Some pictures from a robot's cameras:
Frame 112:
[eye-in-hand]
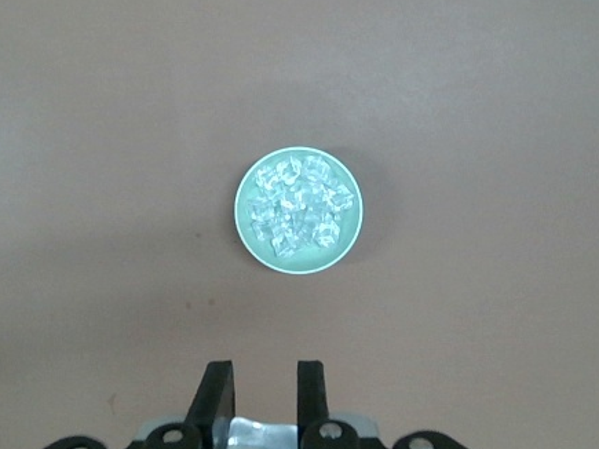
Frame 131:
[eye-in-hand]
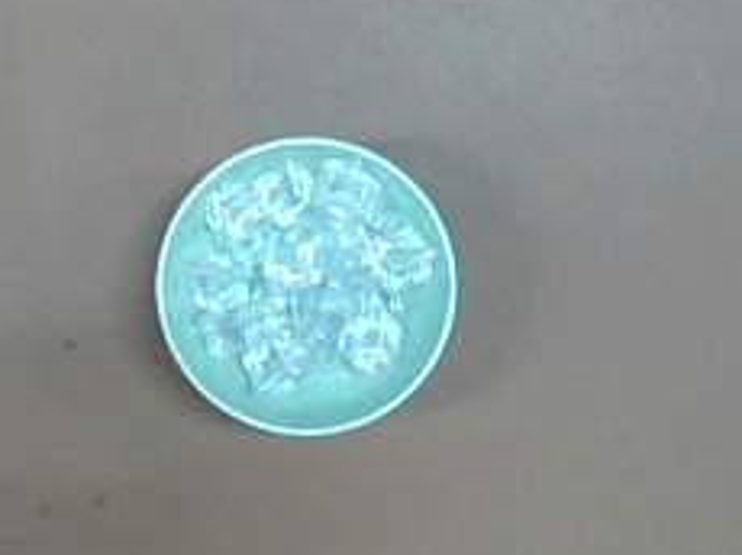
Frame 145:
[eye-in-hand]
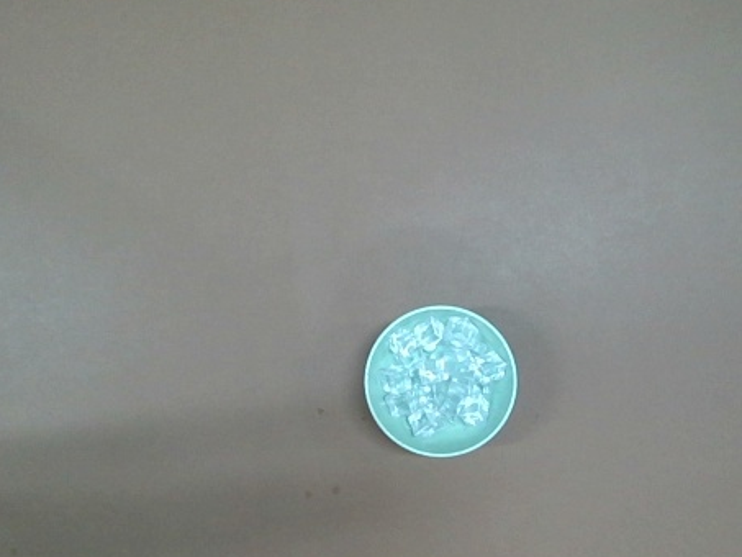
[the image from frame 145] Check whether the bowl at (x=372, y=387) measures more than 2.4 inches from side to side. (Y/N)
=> Y
